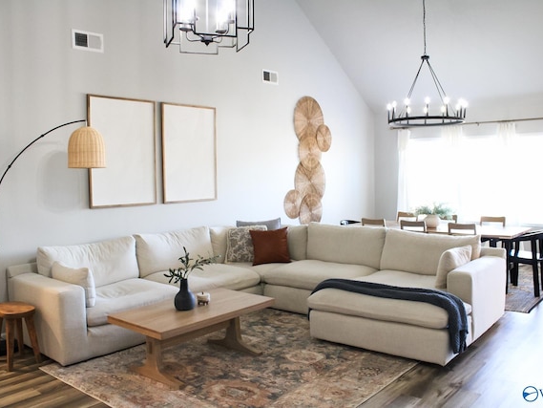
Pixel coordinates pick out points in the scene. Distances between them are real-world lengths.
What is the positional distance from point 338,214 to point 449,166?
1899mm

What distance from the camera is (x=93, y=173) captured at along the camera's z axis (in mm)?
5192

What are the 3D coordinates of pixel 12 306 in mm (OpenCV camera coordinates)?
(-1978, 781, 4113)

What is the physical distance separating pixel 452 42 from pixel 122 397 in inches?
232

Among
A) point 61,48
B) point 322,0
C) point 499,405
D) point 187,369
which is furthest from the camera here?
point 322,0

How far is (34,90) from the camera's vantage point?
477 centimetres

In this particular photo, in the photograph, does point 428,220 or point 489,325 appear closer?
point 489,325

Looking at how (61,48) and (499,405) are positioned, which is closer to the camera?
(499,405)

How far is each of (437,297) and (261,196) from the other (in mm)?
3524

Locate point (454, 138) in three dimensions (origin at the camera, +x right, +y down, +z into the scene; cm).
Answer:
(285, -102, 826)

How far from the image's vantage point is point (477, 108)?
8.04 m

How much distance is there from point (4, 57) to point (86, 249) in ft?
5.85

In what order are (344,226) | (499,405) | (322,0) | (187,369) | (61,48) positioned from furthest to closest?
(322,0) > (344,226) > (61,48) > (187,369) > (499,405)

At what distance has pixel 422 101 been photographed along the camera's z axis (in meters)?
8.55

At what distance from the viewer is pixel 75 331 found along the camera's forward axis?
3.98m

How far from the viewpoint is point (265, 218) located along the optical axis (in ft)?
23.3

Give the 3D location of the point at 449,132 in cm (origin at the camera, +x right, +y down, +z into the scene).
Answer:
(278, -112, 833)

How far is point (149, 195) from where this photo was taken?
570 cm

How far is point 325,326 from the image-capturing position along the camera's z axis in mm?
4362

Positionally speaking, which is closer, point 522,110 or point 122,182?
point 122,182

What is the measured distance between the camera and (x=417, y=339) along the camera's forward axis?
152 inches

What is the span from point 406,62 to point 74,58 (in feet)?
15.3

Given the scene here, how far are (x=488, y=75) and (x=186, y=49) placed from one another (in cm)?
417
